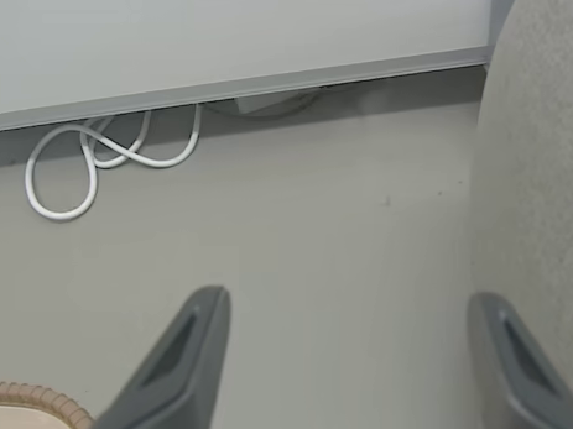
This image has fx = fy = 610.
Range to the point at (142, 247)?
60.7 centimeters
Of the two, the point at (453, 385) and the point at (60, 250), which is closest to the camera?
The point at (453, 385)
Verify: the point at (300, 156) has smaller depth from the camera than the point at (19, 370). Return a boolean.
False
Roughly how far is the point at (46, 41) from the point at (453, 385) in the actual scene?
48.5 centimeters
